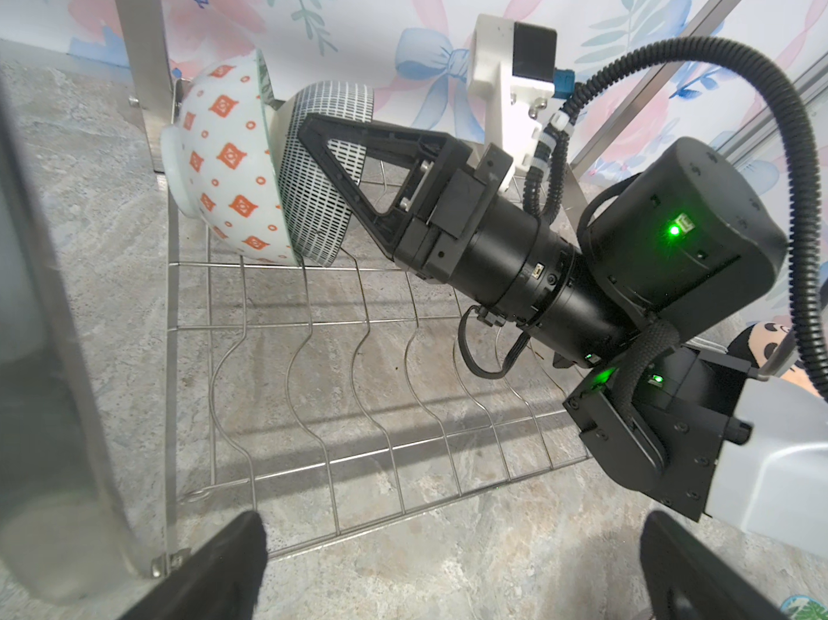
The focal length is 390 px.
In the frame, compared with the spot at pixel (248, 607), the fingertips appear higher.
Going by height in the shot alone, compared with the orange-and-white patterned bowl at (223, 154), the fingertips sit lower.
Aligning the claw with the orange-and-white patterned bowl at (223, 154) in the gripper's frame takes 11 centimetres to the left and 6 centimetres up.
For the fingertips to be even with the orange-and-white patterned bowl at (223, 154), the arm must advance 14 centimetres.
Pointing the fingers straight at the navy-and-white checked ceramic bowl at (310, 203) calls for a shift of 8 centimetres to the left and 4 centimetres up.
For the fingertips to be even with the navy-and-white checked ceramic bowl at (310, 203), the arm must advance 16 centimetres.
